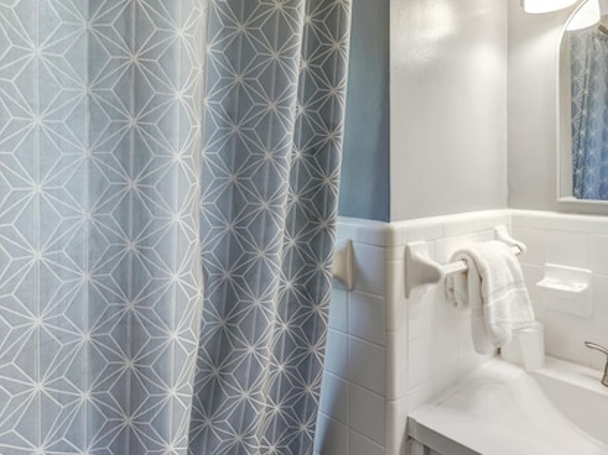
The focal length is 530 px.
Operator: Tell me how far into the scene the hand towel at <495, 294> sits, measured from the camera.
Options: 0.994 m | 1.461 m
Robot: 0.994 m
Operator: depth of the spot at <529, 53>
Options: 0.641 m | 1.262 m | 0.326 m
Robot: 1.262 m
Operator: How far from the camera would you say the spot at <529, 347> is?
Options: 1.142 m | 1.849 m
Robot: 1.142 m
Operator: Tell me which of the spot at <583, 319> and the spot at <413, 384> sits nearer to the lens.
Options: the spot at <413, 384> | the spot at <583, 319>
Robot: the spot at <413, 384>
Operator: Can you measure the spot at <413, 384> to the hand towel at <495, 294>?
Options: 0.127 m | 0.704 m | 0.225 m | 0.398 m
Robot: 0.225 m
